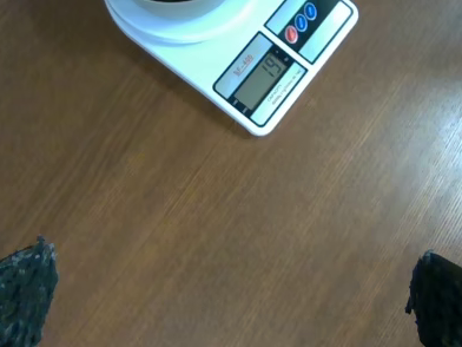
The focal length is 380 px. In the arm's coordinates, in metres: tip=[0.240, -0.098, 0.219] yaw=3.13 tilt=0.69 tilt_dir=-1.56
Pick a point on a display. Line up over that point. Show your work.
Display: pixel (258, 83)
Spot straight below the gripper: (241, 239)
Gap right in the picture ≈ 0.013 m
Gap up in the picture ≈ 0.130 m
Picture right, in the arm's axes = (cos(yaw), sin(yaw)) = (cos(3.13), sin(3.13)) = (-1.000, 0.012)
Picture up, in the arm's axes = (-sin(yaw), cos(yaw)) = (-0.012, -1.000)
Move = gap right × picture right + gap up × picture up = 0.013 × (-1.000, 0.012) + 0.130 × (-0.012, -1.000) = (-0.015, -0.130) m
Target = tip + move = (0.240, -0.098) + (-0.015, -0.130) = (0.225, -0.228) m
Distance to move = √((-0.015)² + (-0.130)²) = 0.131 m
Lined up before the move (within 0.02 m)? 0.131 ≥ 0.02, so no
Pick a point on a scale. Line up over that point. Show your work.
Scale: pixel (248, 52)
Spot straight below the gripper: (241, 239)
Gap right in the picture ≈ 0.004 m
Gap up in the picture ≈ 0.157 m
Picture right, in the arm's axes = (cos(yaw), sin(yaw)) = (cos(3.13), sin(3.13)) = (-1.000, 0.012)
Picture up, in the arm's axes = (-sin(yaw), cos(yaw)) = (-0.012, -1.000)
Move = gap right × picture right + gap up × picture up = 0.004 × (-1.000, 0.012) + 0.157 × (-0.012, -1.000) = (-0.006, -0.157) m
Target = tip + move = (0.240, -0.098) + (-0.006, -0.157) = (0.234, -0.255) m
Distance to move = √((-0.006)² + (-0.157)²) = 0.157 m
Lined up before the move (within 0.02 m)? 0.157 ≥ 0.02, so no
